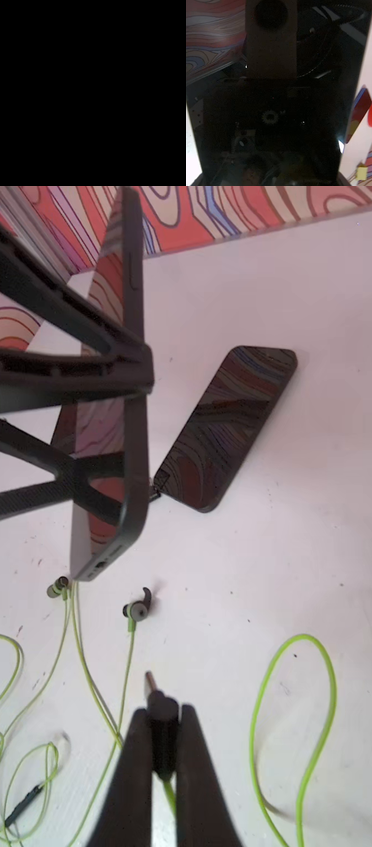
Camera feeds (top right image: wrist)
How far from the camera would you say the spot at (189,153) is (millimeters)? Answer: About 210 millimeters.
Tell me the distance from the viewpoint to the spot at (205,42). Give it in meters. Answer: About 0.059 meters.
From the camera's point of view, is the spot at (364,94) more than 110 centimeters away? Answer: No.
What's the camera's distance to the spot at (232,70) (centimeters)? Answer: About 6.3 centimeters.
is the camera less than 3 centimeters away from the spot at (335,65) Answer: No.
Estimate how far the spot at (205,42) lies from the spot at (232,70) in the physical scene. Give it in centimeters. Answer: About 1.4 centimeters.
